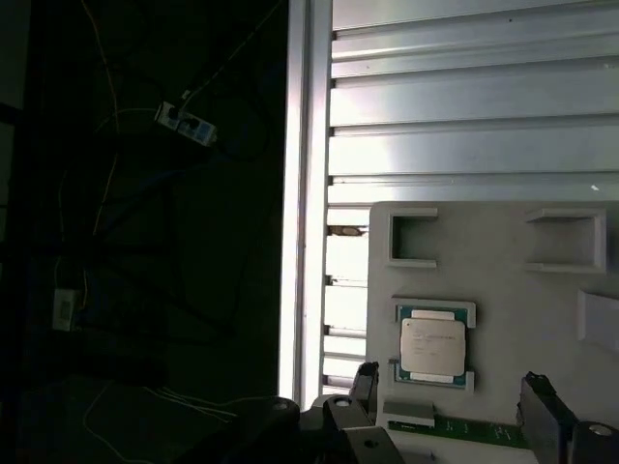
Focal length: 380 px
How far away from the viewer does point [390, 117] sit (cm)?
28.5 cm
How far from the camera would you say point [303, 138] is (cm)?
30.4 cm
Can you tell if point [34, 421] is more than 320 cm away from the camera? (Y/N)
N
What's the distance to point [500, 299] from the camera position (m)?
0.256 m
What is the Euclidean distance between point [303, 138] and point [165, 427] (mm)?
1249 mm
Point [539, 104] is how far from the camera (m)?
0.257 m
